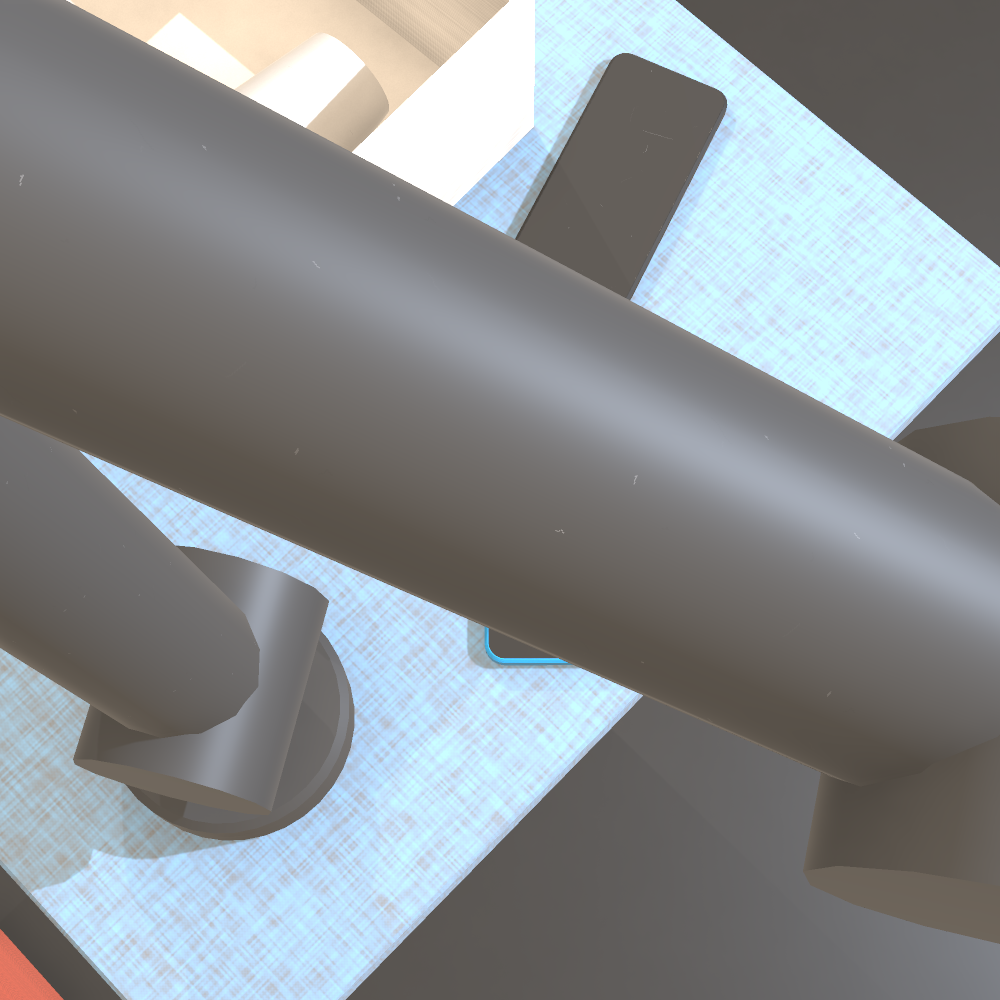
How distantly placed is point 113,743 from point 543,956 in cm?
109.8

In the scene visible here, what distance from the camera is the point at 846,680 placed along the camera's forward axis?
32.8 cm

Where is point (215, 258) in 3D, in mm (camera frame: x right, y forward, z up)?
(-44, 275, 38)

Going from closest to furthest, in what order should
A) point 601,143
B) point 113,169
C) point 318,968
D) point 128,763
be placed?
1. point 113,169
2. point 128,763
3. point 318,968
4. point 601,143

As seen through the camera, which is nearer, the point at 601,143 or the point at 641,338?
the point at 641,338

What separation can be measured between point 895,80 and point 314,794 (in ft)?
4.84

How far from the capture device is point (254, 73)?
0.97 meters

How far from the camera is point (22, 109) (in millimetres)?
265

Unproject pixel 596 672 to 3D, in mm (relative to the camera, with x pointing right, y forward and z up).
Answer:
(18, 336, -33)

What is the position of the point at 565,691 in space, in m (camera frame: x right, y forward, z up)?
(0.032, 0.865, -0.094)

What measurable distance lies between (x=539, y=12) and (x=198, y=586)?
0.46 metres

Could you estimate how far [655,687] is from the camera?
1.095 ft

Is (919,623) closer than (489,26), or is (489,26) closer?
(919,623)

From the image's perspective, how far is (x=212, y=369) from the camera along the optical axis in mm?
279

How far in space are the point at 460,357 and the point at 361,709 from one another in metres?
0.59

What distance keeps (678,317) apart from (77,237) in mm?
678

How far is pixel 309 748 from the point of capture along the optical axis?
823mm

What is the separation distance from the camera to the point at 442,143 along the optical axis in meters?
0.88

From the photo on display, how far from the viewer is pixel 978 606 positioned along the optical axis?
1.096 ft

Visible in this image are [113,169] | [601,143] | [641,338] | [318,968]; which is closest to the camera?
[113,169]

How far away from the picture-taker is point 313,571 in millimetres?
885

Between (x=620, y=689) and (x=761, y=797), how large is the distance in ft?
3.19
